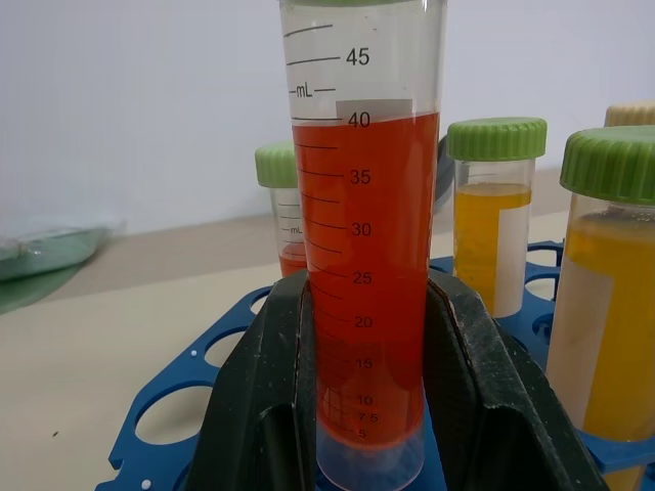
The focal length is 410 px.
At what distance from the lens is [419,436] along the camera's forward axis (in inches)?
3.80

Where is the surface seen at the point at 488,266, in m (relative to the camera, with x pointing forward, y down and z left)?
(0.156, 0.008, -0.062)

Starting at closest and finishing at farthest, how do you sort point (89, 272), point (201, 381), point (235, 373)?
point (235, 373) → point (201, 381) → point (89, 272)

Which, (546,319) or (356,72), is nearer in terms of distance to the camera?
(356,72)

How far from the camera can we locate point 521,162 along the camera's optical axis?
0.471ft

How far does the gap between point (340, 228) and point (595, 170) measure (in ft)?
0.188

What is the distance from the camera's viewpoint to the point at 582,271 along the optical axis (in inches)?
3.74

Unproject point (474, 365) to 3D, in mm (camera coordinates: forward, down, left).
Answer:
(61, 18, -22)

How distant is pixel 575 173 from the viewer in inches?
3.53

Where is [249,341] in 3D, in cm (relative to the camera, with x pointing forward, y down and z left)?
(6.8, 1.6, 1.3)

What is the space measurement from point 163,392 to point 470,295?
0.378ft

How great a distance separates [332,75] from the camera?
6.5 centimetres

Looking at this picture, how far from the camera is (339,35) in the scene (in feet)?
0.204

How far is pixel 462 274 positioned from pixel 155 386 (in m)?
0.124

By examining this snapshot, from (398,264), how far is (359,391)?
31mm

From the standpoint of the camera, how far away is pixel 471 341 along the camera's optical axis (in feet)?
0.214

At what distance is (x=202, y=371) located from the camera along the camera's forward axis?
14.9 cm

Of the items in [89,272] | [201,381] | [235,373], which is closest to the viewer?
[235,373]

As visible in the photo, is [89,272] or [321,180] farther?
[89,272]

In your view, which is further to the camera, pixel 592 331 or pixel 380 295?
pixel 592 331

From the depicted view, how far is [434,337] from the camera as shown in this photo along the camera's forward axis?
0.077m

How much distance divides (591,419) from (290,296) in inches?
3.49
